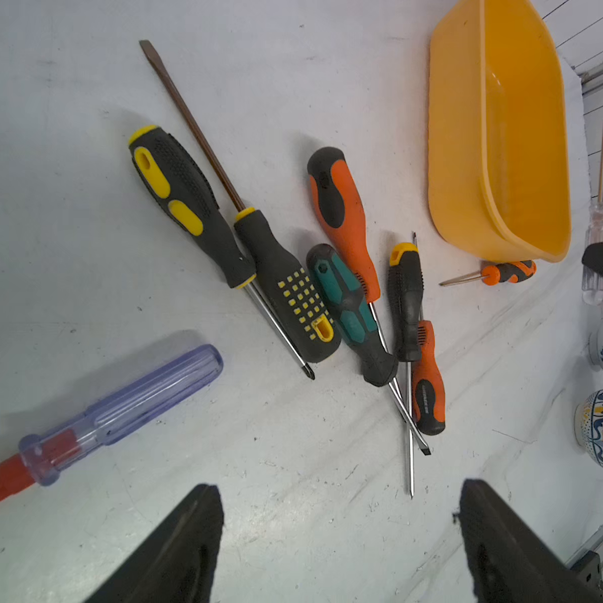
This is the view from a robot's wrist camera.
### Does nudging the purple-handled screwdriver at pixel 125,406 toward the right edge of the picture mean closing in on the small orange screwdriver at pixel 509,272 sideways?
yes

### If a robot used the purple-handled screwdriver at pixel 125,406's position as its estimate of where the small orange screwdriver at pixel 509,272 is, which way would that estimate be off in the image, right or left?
left

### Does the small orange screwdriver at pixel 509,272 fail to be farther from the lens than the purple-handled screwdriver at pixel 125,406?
no

